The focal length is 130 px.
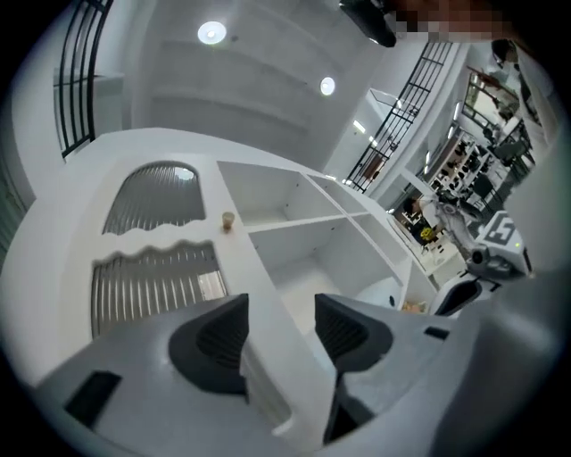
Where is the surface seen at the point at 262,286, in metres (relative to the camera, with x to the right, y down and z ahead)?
(-0.030, 0.077, 0.171)

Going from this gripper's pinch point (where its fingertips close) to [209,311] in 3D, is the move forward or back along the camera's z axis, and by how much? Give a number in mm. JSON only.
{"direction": "back", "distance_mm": 27}

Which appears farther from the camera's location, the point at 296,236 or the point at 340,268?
the point at 340,268

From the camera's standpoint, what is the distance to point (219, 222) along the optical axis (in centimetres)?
21.5

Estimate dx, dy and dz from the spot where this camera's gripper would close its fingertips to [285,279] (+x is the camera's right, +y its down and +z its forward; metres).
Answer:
(-0.005, 0.131, 0.359)

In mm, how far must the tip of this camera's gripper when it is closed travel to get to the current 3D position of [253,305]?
72

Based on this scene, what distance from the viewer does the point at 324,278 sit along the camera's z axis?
1.777 ft

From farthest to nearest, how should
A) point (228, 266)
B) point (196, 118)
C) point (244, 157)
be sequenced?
point (196, 118) > point (244, 157) > point (228, 266)

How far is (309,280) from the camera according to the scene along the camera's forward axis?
506 millimetres

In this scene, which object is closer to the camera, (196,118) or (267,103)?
(196,118)

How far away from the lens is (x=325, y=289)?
50.5 cm

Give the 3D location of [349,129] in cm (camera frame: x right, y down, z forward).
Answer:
(243.4, -376.6, 414.6)

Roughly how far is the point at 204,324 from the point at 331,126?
592.6 centimetres

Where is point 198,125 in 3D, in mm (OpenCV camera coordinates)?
(-2422, -2903, 2824)

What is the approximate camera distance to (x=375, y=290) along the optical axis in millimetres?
307

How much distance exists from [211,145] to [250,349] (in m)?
1.58

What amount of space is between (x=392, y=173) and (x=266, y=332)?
4.84 m

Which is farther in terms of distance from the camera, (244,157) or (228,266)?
(244,157)

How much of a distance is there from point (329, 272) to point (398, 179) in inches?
190.61

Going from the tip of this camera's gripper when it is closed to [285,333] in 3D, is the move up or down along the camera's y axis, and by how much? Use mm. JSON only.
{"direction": "down", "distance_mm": 72}

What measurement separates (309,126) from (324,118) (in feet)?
2.14

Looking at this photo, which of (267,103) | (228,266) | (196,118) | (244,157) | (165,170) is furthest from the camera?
(267,103)

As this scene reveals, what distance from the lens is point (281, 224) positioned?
29.3 centimetres

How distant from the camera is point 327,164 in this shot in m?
5.35

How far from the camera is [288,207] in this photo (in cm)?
72.1

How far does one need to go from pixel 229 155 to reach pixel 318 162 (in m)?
5.21

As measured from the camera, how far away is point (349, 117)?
3.73 meters
